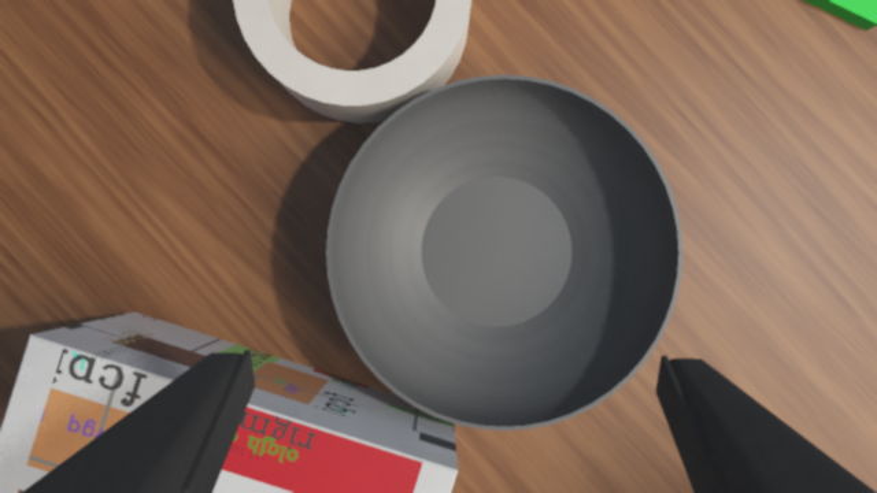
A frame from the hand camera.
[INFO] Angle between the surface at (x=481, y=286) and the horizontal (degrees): 0
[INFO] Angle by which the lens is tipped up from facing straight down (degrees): 0
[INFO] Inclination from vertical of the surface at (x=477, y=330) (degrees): 65
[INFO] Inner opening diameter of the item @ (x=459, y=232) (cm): 15.3
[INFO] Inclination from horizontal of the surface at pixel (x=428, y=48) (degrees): 0
